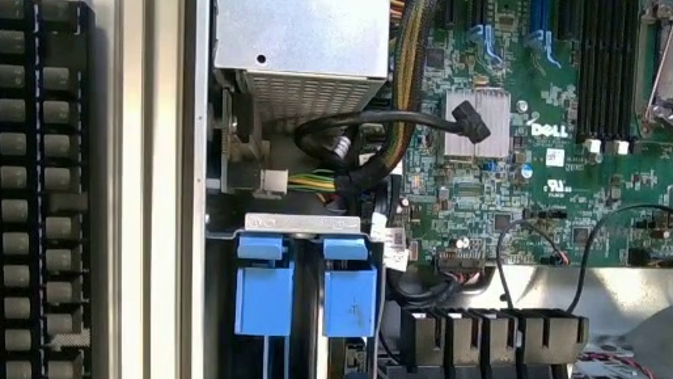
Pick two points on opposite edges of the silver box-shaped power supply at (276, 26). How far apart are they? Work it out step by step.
True span ≈ 6.1 cm
Opposite edges: (215, 26), (388, 26)
Span in the image = 388 − 215 = 173 px
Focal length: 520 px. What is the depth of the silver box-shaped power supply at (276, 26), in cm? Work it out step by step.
Distance = focal length × true span / span in the image = 520 × 6.1 / 173 = 18.3 cm
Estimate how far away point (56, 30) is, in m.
0.302
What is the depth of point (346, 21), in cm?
18.4
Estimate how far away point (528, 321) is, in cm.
28.0
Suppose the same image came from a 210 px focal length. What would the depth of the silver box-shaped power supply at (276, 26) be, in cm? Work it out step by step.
Distance = focal length × true span / span in the image = 210 × 6.1 / 173 = 7.4 cm
